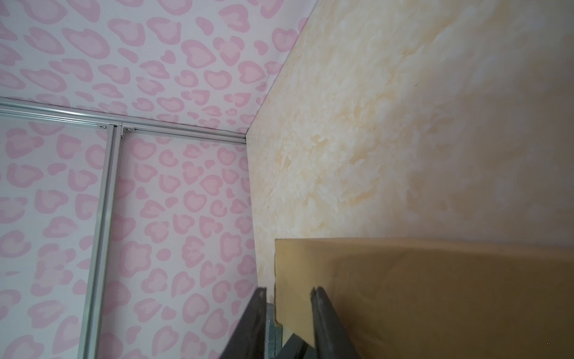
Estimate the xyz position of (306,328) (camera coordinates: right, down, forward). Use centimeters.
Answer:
(1.1, 7.8, 11.5)

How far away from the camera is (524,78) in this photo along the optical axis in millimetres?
151

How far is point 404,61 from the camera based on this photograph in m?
0.232

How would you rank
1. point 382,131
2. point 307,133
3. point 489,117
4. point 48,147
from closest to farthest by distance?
point 489,117 → point 382,131 → point 307,133 → point 48,147

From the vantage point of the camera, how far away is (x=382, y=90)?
256 mm

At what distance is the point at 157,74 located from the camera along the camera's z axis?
0.525 meters

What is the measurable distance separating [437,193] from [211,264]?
641mm

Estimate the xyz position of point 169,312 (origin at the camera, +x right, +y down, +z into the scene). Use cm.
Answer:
(-32.5, 34.6, 56.9)

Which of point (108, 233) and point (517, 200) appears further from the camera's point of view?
point (108, 233)

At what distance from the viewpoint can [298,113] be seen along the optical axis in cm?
43.5

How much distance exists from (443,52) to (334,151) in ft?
0.550

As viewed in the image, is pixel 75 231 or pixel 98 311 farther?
pixel 75 231

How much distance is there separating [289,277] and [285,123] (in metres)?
0.396

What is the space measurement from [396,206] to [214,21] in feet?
1.552

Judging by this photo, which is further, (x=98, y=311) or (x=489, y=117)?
(x=98, y=311)

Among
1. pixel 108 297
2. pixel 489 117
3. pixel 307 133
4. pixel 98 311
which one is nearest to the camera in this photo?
pixel 489 117

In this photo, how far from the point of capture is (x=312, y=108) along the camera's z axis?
0.388m

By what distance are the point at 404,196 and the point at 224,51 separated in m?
0.488

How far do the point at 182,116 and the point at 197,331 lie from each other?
0.612 meters

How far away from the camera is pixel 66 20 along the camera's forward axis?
1.303 feet

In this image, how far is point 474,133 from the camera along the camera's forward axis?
17.5 centimetres

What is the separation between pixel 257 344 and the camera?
2.79 inches

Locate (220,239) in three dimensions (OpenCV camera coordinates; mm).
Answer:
(-220, 189, 687)
